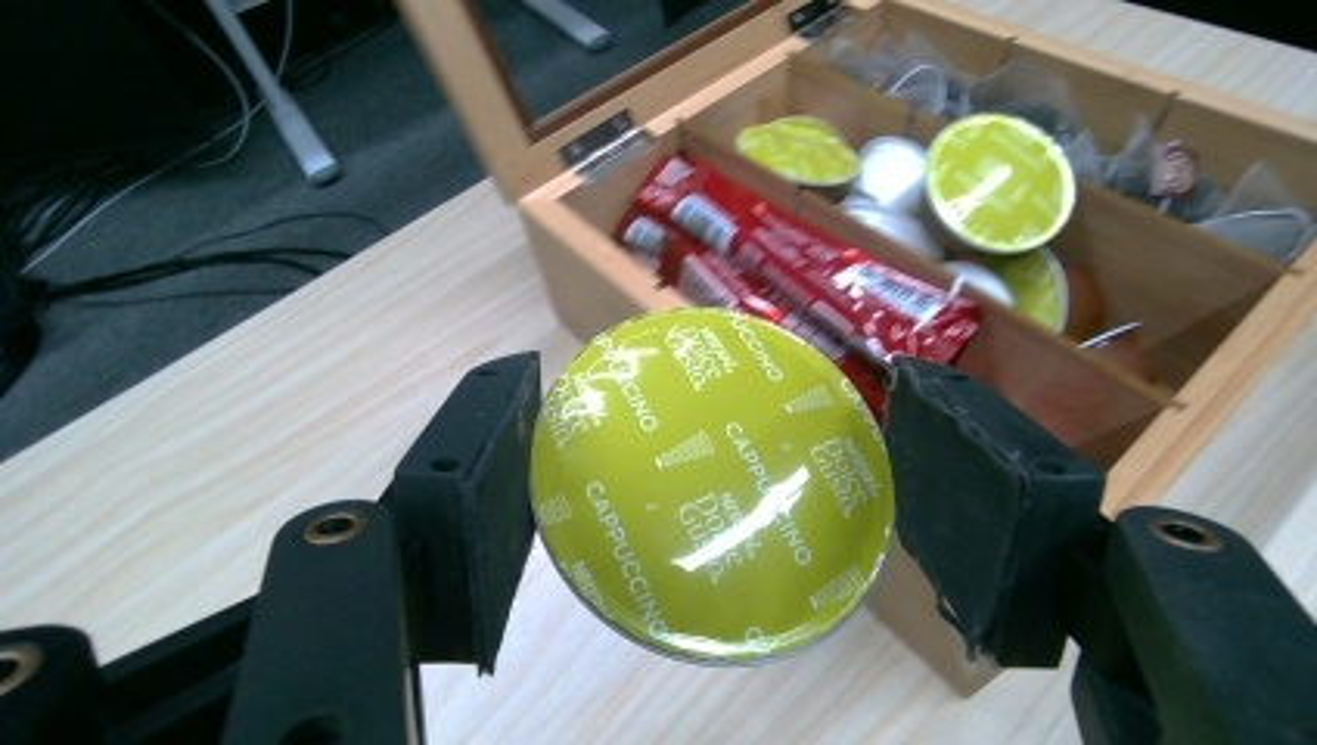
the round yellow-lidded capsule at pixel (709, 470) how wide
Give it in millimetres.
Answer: 45
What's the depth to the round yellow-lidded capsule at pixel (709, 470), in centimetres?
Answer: 8.2
